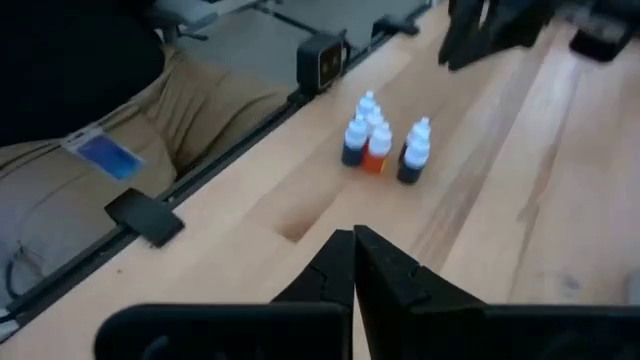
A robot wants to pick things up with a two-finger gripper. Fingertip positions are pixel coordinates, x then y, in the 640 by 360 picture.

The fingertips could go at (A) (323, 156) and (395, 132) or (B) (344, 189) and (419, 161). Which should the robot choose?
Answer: A

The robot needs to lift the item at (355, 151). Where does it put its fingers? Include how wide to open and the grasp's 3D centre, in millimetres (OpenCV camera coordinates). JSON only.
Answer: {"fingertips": [[339, 129], [394, 176]], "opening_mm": 67, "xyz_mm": [37, -26, 273]}

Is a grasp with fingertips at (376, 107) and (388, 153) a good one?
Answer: No

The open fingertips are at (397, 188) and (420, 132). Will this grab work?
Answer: Yes

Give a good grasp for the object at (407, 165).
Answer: [[407, 128], [412, 194]]

